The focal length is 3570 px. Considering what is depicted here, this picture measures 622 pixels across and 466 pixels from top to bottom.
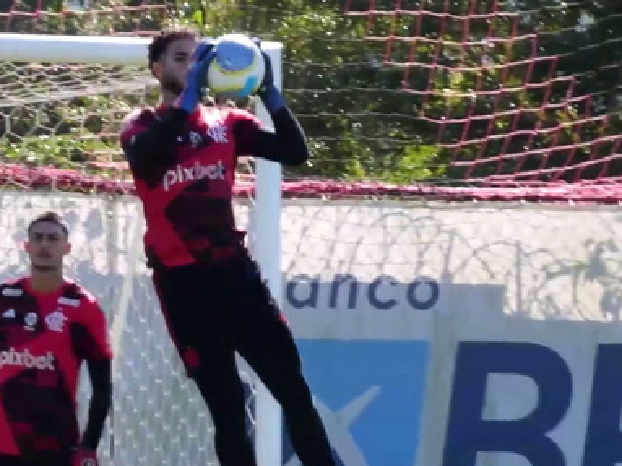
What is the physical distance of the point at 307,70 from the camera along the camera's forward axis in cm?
1894

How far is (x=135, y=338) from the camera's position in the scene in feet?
45.1

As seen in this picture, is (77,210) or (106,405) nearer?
(106,405)

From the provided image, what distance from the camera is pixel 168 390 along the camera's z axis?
13904 millimetres

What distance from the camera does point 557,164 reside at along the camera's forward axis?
18587 mm

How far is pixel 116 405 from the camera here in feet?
45.2

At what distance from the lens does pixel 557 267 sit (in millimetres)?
15385

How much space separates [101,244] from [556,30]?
5.14m

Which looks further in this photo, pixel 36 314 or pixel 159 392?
pixel 159 392

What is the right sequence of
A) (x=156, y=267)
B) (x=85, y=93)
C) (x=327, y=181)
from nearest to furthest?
1. (x=156, y=267)
2. (x=85, y=93)
3. (x=327, y=181)

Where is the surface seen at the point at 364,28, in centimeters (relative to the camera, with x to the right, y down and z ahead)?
(28, -106, 1848)

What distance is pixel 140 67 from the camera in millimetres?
12565

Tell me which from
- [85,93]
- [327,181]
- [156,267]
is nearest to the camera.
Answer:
[156,267]

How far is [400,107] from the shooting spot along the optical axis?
61.7 feet

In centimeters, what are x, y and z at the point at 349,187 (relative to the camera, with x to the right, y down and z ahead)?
(17, -19, 1529)

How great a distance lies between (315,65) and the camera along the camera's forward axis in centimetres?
1854

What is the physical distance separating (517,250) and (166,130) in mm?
5333

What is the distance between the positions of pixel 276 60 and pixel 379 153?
7.22m

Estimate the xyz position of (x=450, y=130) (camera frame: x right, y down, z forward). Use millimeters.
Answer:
(727, -533, 18595)

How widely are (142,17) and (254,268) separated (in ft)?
27.4

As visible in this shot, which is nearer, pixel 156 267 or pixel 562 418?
pixel 156 267

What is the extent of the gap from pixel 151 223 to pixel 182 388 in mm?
3318

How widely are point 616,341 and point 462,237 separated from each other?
80 cm
